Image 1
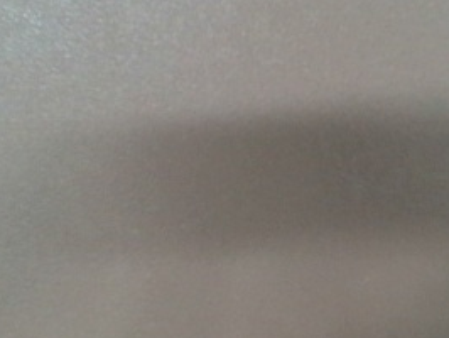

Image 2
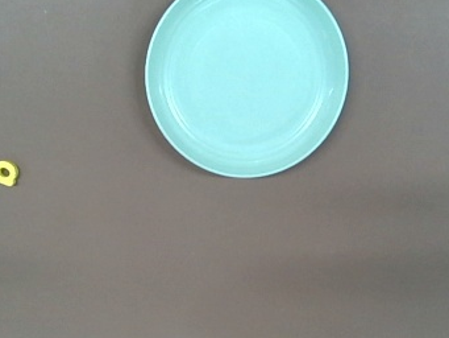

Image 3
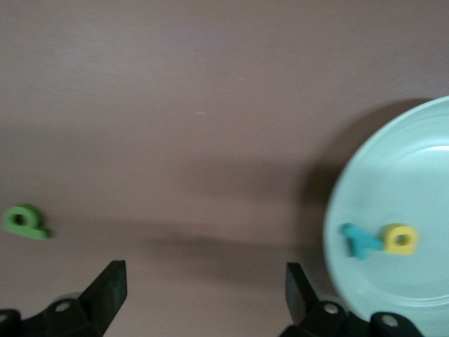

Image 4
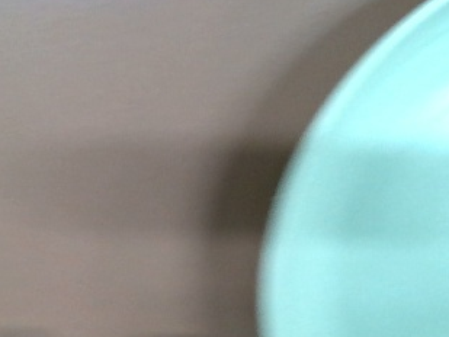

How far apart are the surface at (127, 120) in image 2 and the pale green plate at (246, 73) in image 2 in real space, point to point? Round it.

Roughly 13 cm.

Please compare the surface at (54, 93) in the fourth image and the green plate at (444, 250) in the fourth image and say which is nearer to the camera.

The closer one is the surface at (54, 93) in the fourth image.

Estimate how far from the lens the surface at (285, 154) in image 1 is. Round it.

Estimated at 15 cm.

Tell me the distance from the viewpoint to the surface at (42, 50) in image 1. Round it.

Depth: 15 cm.

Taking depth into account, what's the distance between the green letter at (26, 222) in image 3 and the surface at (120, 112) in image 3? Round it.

~12 cm

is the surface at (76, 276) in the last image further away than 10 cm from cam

Yes.

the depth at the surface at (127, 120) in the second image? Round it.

Depth: 54 cm.

